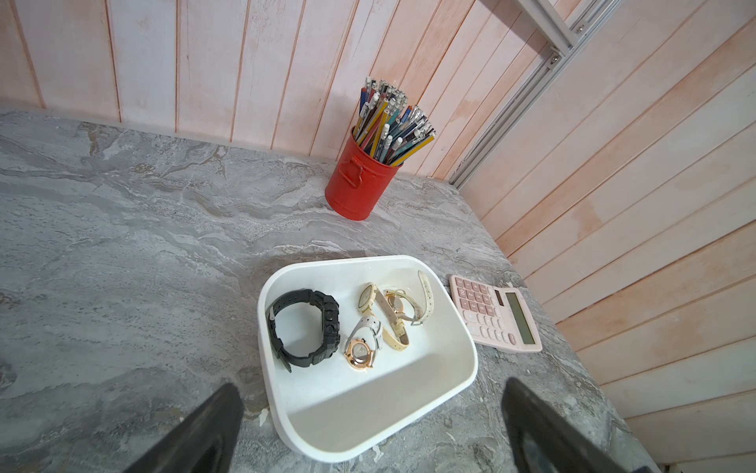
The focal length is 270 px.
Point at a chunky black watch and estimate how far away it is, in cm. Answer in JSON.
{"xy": [319, 299], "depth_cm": 29.2}
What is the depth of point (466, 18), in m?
0.468
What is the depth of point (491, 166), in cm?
73.4
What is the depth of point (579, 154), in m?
0.590
